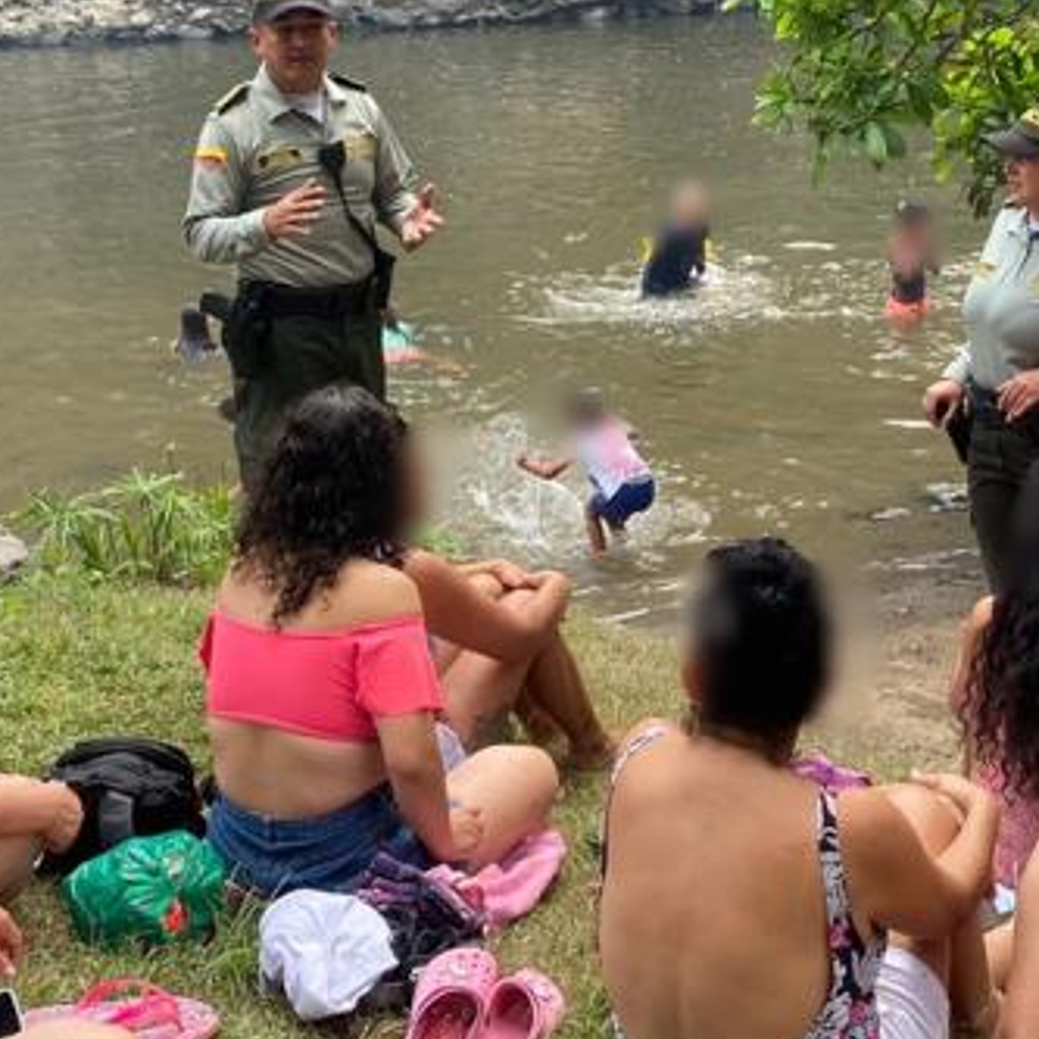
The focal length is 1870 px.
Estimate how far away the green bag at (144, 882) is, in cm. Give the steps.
Opposite edges: (61, 887), (225, 885)
Physical span ≈ 35.1 cm
Apparent span = √((225 − 61)² + (887 − 885)²) = 164 px
Depth = focal length × physical span / apparent span = 1870 × 35.1 / 164 = 400.2 cm
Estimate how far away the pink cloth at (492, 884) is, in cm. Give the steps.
Opposite edges: (437, 883), (565, 839)
Physical span ≈ 30.6 cm
Apparent span = √((565 − 437)² + (883 − 839)²) = 135 px
Depth = focal length × physical span / apparent span = 1870 × 30.6 / 135 = 423.9 cm
